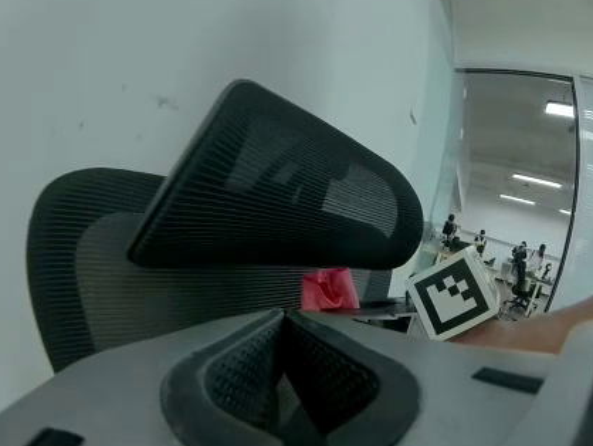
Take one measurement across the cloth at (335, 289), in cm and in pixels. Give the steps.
Real size ≈ 6.8 cm
Edges: (301, 289), (355, 289)
Apparent size = 355 - 301 = 54 px
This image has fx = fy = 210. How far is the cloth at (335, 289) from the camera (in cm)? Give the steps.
Depth = focal length * real size / apparent size = 210 * 6.8 / 54 = 26.4 cm
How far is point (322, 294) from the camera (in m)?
0.250
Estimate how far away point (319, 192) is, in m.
0.231
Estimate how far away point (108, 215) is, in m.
0.159
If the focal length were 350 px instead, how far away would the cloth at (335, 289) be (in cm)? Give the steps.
Depth = focal length * real size / apparent size = 350 * 6.8 / 54 = 44.1 cm
